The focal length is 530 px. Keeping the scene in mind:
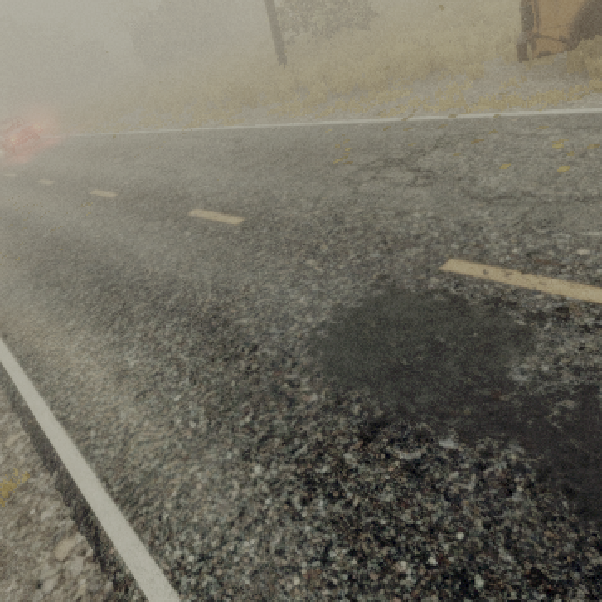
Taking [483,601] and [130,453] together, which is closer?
[483,601]

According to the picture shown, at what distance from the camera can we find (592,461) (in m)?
3.17

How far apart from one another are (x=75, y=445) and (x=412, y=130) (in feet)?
22.1

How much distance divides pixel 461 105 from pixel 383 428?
23.3ft

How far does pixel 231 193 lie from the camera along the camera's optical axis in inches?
349

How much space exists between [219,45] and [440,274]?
2828 centimetres

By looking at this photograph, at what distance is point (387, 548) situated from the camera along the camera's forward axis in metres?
3.17

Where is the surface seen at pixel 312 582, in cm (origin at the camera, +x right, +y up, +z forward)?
(5, -165, 316)

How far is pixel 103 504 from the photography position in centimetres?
423

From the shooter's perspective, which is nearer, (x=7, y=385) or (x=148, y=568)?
(x=148, y=568)

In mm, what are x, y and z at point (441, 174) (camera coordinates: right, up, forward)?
(1725, 1581, 6780)

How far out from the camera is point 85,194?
1239 centimetres

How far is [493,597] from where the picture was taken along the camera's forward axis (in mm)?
2796

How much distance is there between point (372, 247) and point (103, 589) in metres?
4.03

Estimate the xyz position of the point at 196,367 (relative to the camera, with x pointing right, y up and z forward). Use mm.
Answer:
(-1059, -656, 5220)

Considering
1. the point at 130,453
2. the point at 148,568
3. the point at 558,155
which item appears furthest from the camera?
the point at 558,155

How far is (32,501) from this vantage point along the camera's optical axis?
15.5ft

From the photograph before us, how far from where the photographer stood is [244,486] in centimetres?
387

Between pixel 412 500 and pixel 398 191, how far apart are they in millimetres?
4337

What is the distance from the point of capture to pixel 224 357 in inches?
204

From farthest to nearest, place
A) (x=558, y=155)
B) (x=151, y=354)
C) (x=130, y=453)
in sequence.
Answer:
(x=558, y=155)
(x=151, y=354)
(x=130, y=453)

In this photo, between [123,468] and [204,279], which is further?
[204,279]

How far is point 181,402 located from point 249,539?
169 centimetres
